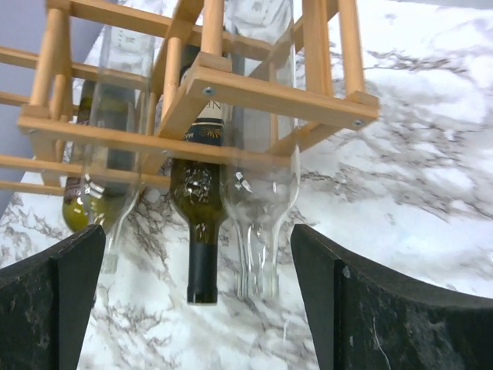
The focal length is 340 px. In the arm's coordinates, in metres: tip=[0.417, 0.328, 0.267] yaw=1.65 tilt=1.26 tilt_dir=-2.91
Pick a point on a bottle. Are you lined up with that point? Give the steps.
Bottle: pixel (193, 174)
Where the gripper would land if lowered straight down: (268, 262)
Offset right in the image ≈ -0.078 m
Offset up in the image ≈ 0.093 m
Image right, in the arm's axes = (cos(yaw), sin(yaw)) = (cos(1.65), sin(1.65)) = (-0.079, 0.997)
Image up, in the arm's axes = (-sin(yaw), cos(yaw)) = (-0.997, -0.079)
Move = offset right × image right + offset up × image up = -0.078 × (-0.079, 0.997) + 0.093 × (-0.997, -0.079) = (-0.087, -0.085) m
Target = tip + move = (0.417, 0.328) + (-0.087, -0.085) = (0.330, 0.243) m
Length of the move = √((-0.087)² + (-0.085)²) = 0.122 m
Lined up (within 0.02 m)? 0.122 ≥ 0.02, so no
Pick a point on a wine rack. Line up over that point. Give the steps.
Wine rack: pixel (331, 113)
Where the gripper would land if lowered straight down: (268, 262)
Offset right in the image ≈ 0.058 m
Offset up in the image ≈ 0.085 m
Image right, in the arm's axes = (cos(yaw), sin(yaw)) = (cos(1.65), sin(1.65)) = (-0.079, 0.997)
Image up, in the arm's axes = (-sin(yaw), cos(yaw)) = (-0.997, -0.079)
Move = offset right × image right + offset up × image up = 0.058 × (-0.079, 0.997) + 0.085 × (-0.997, -0.079) = (-0.089, 0.051) m
Target = tip + move = (0.417, 0.328) + (-0.089, 0.051) = (0.328, 0.379) m
Length of the move = √((-0.089)² + 0.051²) = 0.103 m
Lined up before moving (within 0.02 m)? 0.103 ≥ 0.02, so no
